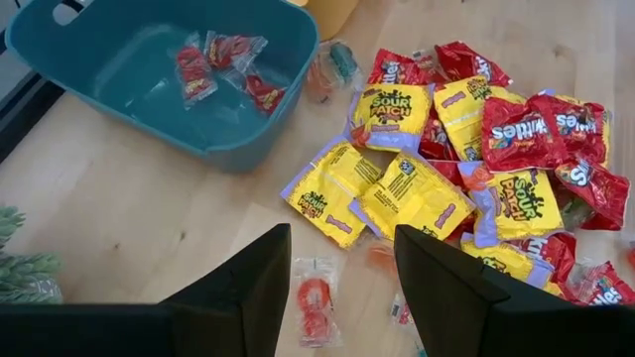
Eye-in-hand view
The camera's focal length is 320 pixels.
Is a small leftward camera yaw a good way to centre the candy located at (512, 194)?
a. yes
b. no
b
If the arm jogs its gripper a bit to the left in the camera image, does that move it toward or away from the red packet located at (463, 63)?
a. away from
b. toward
a
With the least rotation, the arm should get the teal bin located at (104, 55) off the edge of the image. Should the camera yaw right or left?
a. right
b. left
a
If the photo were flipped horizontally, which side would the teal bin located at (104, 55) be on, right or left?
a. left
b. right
b
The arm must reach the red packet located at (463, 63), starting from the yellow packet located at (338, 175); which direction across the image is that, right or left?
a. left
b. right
b
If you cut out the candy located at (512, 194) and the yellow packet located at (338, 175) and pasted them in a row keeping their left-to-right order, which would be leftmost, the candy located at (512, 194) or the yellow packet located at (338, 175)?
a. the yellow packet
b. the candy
a
